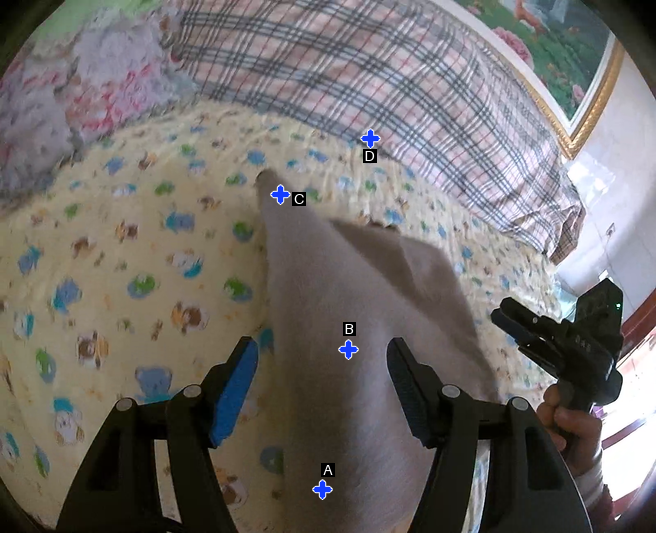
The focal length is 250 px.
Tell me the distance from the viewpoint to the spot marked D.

About 467 mm

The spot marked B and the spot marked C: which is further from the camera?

The spot marked C

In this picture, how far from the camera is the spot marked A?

About 107 mm

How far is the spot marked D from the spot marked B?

About 461 mm

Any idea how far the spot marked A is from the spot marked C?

About 240 mm

